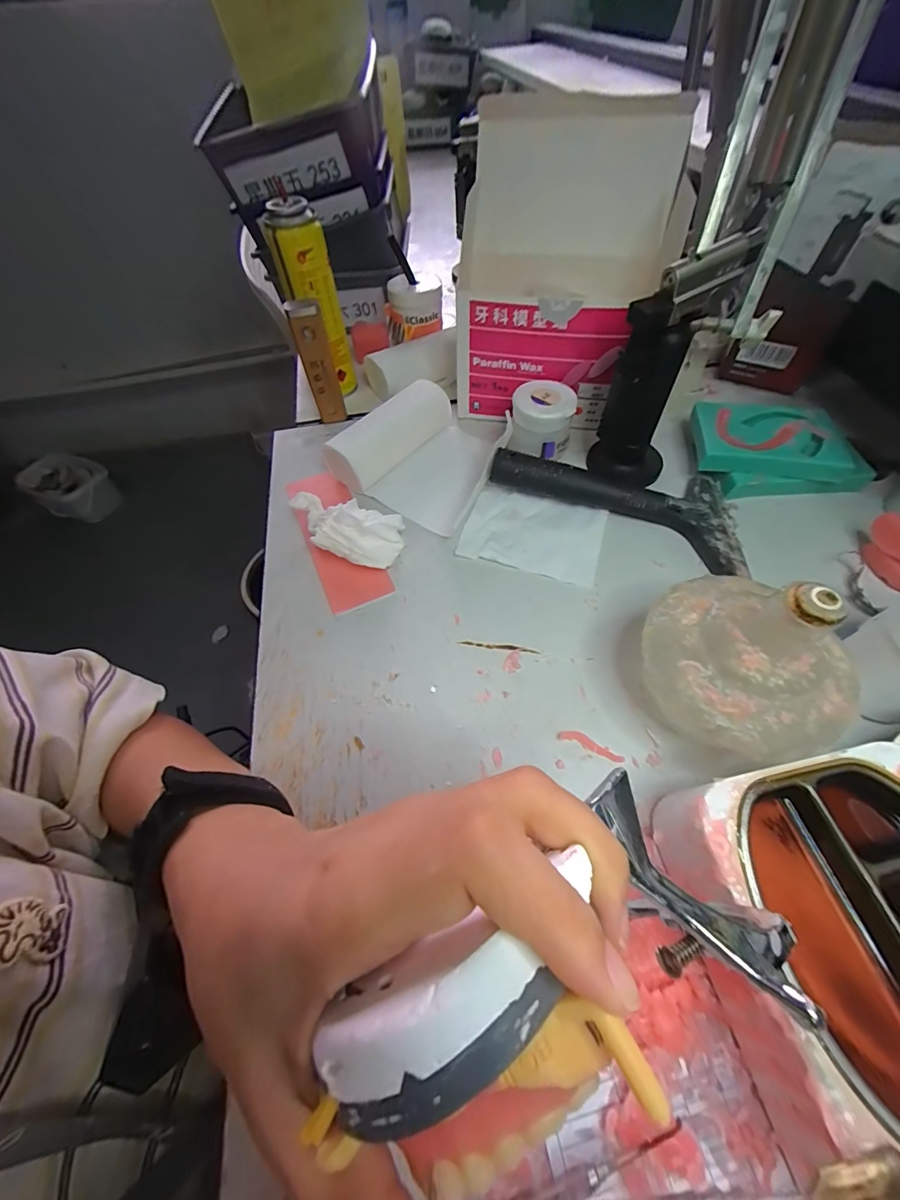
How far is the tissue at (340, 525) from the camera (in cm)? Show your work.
Edge pixels: (290, 503), (403, 544)
Physical size ~ 8.9 cm
Apparent size = sqrt((403 - 290)**2 + (544 - 503)**2) = 120 px
Focal length ~ 410 px
Distance from the camera = focal length * physical size / apparent size = 410 * 8.9 / 120 = 30.4 cm
